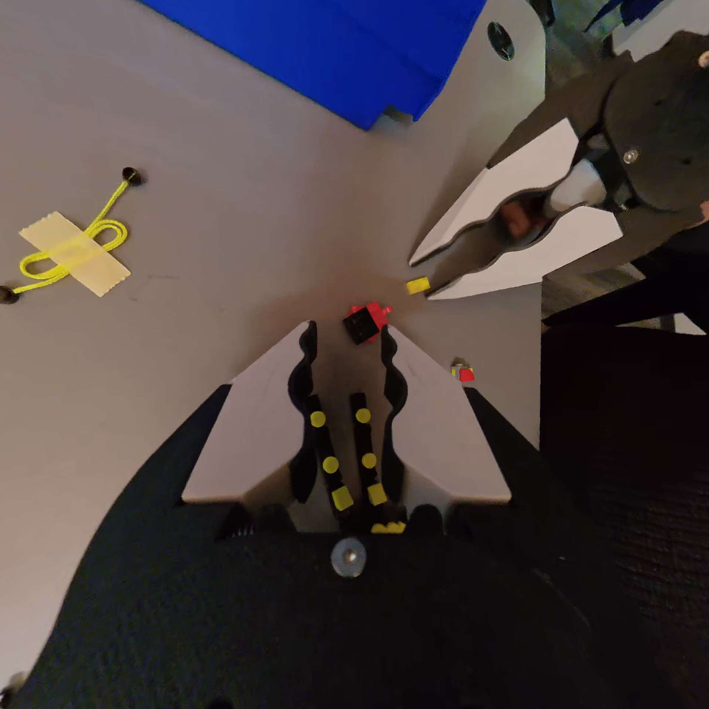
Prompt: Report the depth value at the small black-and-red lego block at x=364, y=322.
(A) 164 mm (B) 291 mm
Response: A

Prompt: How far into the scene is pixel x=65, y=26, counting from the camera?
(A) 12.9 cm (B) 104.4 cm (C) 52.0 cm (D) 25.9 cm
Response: A

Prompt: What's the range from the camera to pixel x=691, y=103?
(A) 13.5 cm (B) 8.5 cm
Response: A

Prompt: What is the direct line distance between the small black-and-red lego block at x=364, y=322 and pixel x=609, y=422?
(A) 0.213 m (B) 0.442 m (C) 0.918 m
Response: A

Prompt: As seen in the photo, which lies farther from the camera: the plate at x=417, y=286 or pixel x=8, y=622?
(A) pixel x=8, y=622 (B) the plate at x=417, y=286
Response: B

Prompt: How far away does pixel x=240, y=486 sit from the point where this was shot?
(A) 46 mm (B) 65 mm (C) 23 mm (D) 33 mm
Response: B

